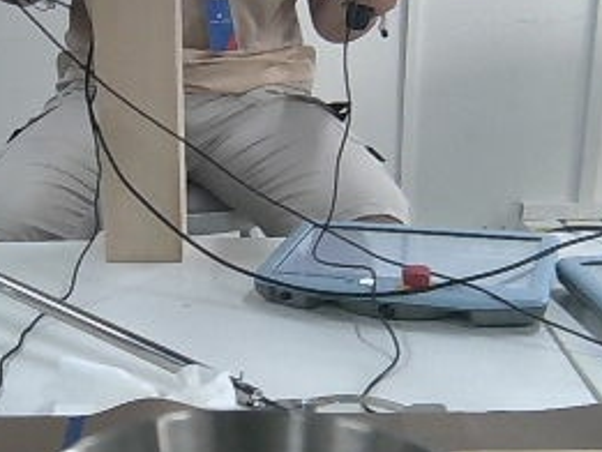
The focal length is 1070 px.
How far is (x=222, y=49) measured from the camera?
1.666m

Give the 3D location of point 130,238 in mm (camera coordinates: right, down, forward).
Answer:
(-201, 15, 1255)

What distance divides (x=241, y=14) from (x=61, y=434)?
3.715ft

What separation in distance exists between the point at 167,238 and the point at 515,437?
68.3 centimetres

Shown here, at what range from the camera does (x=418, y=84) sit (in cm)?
258.8

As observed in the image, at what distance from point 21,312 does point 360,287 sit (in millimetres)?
355

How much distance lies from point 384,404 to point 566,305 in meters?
0.323

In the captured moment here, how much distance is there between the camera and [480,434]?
0.648 meters

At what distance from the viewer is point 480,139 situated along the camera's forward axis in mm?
2646

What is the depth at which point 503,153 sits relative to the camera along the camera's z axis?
266.1cm

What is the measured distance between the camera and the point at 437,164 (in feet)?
8.707

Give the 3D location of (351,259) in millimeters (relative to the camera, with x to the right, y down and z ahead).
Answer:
(54, 36, 1175)

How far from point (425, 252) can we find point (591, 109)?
1564 mm

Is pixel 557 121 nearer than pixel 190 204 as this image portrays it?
No

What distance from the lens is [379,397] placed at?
93.3 cm

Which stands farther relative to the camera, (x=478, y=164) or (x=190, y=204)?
(x=478, y=164)

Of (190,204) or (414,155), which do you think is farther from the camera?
(414,155)

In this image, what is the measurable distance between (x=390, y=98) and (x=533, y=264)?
1.464m

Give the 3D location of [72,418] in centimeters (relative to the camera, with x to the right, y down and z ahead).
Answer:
(-14.3, 12.1, 65.9)

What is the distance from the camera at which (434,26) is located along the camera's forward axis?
2.551 m

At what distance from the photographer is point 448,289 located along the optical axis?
3.577ft
